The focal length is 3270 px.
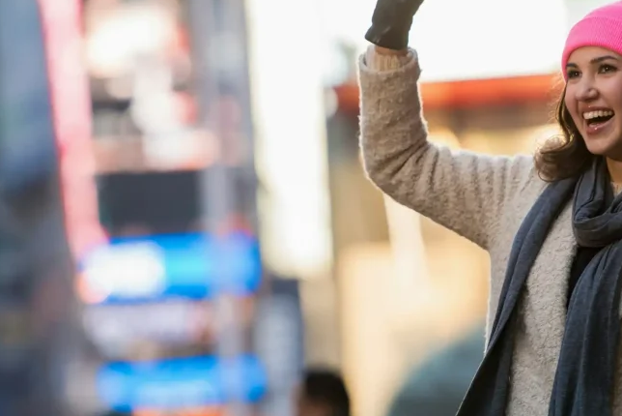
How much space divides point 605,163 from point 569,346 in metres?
0.51

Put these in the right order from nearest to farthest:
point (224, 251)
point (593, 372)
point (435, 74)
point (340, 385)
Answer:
point (593, 372), point (340, 385), point (435, 74), point (224, 251)

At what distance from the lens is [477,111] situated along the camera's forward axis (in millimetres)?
24869

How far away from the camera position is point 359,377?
25128 mm

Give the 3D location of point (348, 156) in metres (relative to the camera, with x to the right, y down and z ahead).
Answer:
(0.29, -0.40, 25.57)

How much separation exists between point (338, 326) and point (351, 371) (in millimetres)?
567

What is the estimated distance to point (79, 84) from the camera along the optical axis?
257 feet

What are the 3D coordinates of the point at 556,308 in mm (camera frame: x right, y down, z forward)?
(420, 171, 5589)

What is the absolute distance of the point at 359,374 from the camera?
2514cm

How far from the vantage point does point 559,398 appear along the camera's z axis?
17.7ft

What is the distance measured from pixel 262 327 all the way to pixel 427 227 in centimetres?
4808

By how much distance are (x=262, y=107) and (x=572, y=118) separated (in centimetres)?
2518

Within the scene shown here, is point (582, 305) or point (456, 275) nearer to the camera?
point (582, 305)

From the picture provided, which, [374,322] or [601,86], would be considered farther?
[374,322]

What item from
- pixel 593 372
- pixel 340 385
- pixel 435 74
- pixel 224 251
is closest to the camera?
pixel 593 372

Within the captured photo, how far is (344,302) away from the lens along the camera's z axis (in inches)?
1002

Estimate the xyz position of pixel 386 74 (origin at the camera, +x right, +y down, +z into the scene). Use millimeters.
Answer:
(135, -238, 5830)

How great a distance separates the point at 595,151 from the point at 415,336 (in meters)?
19.6

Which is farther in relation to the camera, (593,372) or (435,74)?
(435,74)

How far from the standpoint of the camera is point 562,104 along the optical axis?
5.96 m

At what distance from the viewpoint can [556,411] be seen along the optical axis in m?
5.39

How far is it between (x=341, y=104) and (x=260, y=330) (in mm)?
48817

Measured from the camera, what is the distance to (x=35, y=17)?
79950 mm
